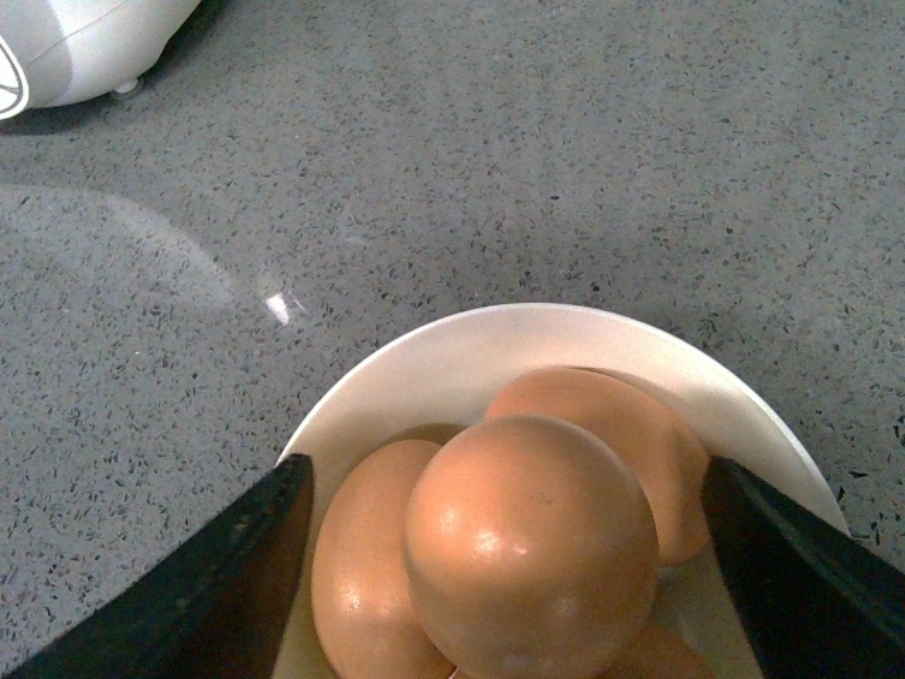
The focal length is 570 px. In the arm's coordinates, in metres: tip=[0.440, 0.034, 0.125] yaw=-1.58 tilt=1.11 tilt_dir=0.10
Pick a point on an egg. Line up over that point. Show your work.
Egg: pixel (529, 545)
Spot straight below the gripper: (497, 472)
Offset right in the image ≈ 0.006 m
Offset up in the image ≈ -0.017 m
Image right, in the arm's axes = (cos(yaw), sin(yaw)) = (cos(-1.58), sin(-1.58)) = (-0.009, -1.000)
Image up, in the arm's axes = (-sin(yaw), cos(yaw)) = (1.000, -0.009)
Move = offset right × image right + offset up × image up = 0.006 × (-0.009, -1.000) + (-0.017) × (1.000, -0.009) = (-0.017, -0.006) m
Goal = tip + move = (0.440, 0.034) + (-0.017, -0.006) = (0.423, 0.028) m
Distance to move = √((-0.017)² + (-0.006)²) = 0.018 m
Lined up before the move (within 0.02 m)? 0.018 < 0.02, so yes
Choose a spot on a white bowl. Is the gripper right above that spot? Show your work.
White bowl: pixel (431, 381)
Spot straight below the gripper: (497, 472)
Offset right in the image ≈ -0.018 m
Offset up in the image ≈ 0.032 m
Image right, in the arm's axes = (cos(yaw), sin(yaw)) = (cos(-1.58), sin(-1.58)) = (-0.009, -1.000)
Image up, in the arm's axes = (-sin(yaw), cos(yaw)) = (1.000, -0.009)
Move = offset right × image right + offset up × image up = -0.018 × (-0.009, -1.000) + 0.032 × (1.000, -0.009) = (0.032, 0.018) m
Goal = tip + move = (0.440, 0.034) + (0.032, 0.018) = (0.472, 0.052) m
Distance to move = √(0.032² + 0.018²) = 0.037 m
Lined up (within 0.02 m)? 0.037 ≥ 0.02, so no
